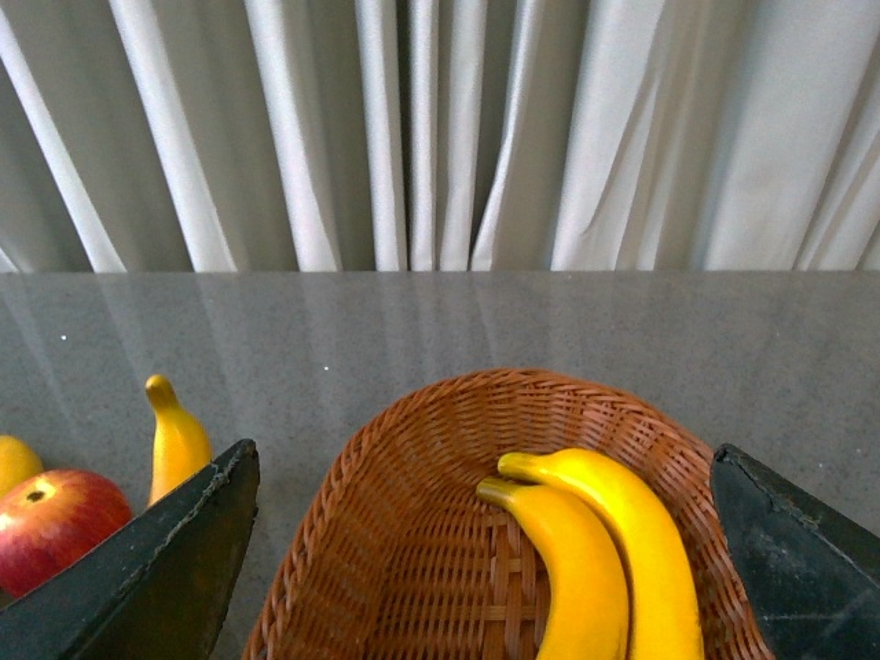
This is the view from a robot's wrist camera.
nearest to the jaws — the apple basket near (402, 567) or the banana near (587, 619)? Reply in plain English.
The answer is the banana.
